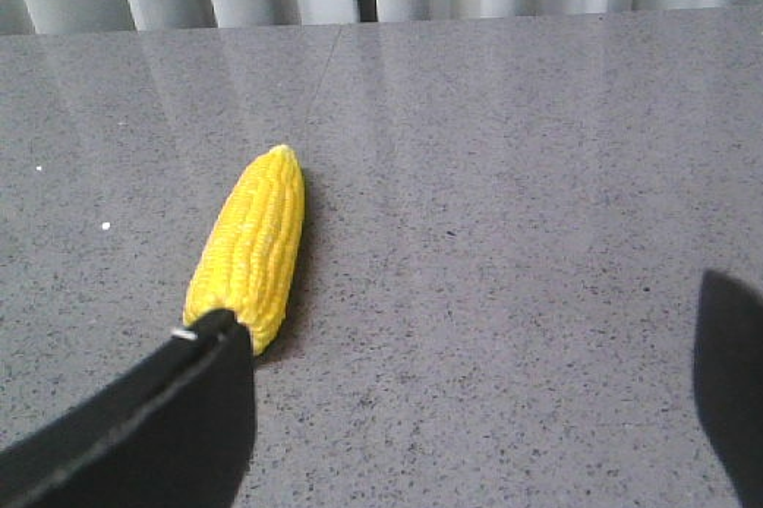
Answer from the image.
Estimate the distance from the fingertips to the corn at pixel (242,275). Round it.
28 centimetres.
